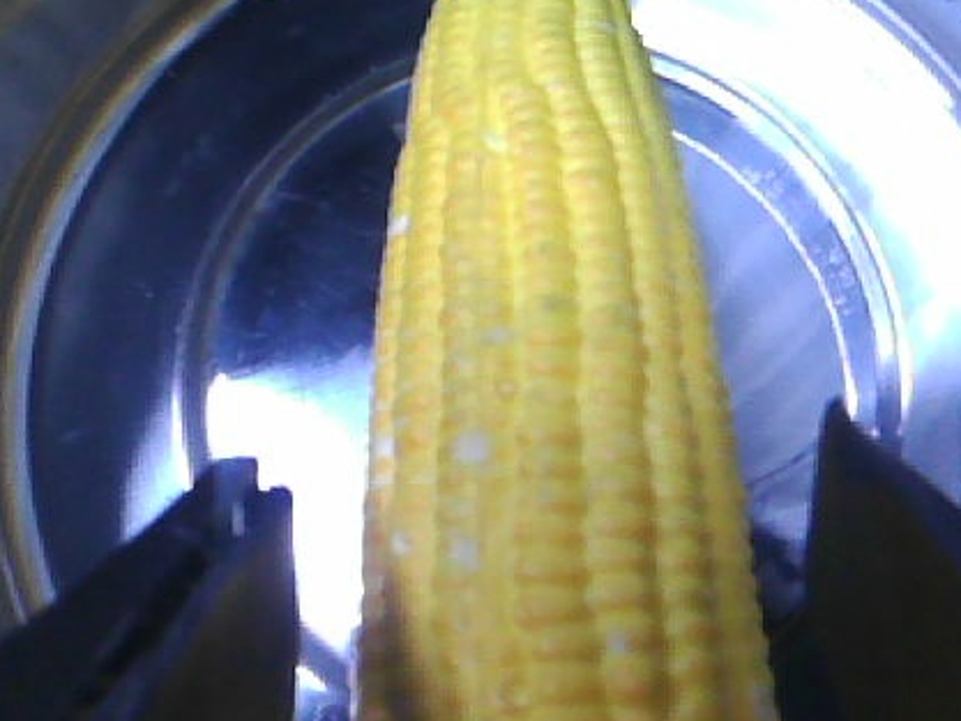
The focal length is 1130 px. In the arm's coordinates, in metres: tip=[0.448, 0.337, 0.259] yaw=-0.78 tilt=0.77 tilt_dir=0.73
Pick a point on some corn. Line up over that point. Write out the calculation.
Corn: pixel (561, 641)
Spot straight below the gripper: (554, 528)
Gap right in the picture ~ 0.001 m
Gap up in the picture ~ -0.011 m
Picture right, in the arm's axes = (cos(yaw), sin(yaw)) = (cos(-0.78), sin(-0.78)) = (0.711, -0.703)
Picture up, in the arm's axes = (-sin(yaw), cos(yaw)) = (0.703, 0.711)
Move = gap right * picture right + gap up * picture up = 0.001 * (0.711, -0.703) + (-0.011) * (0.703, 0.711) = (-0.007, -0.009) m
Target = tip + move = (0.448, 0.337) + (-0.007, -0.009) = (0.441, 0.328) m
Length of the move = sqrt((-0.007)**2 + (-0.009)**2) = 0.011 m
Already lined up (within 0.02 m)? 0.011 < 0.02, so yes
